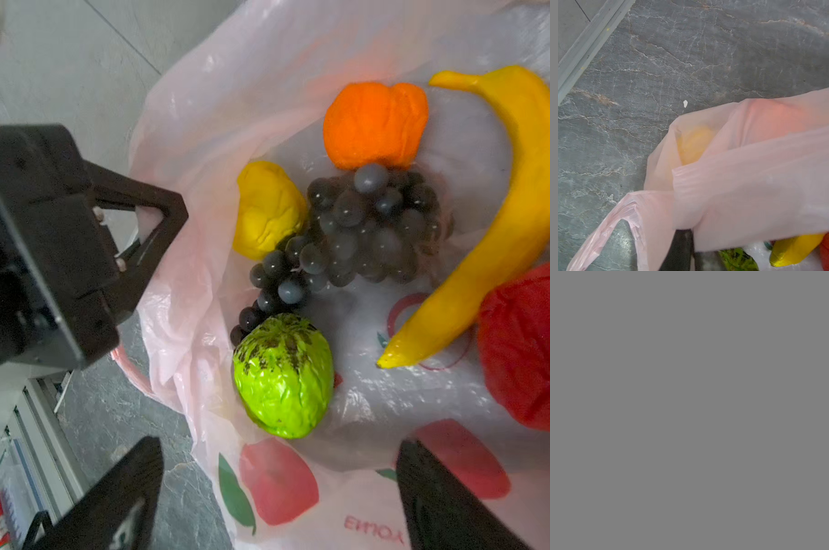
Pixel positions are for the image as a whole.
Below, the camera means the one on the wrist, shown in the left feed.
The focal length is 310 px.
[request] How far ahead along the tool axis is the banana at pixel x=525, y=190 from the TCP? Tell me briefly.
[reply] Still 104 mm.
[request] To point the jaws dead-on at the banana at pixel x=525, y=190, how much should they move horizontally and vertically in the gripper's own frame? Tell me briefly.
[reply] 134 mm right and 51 mm up, roughly.
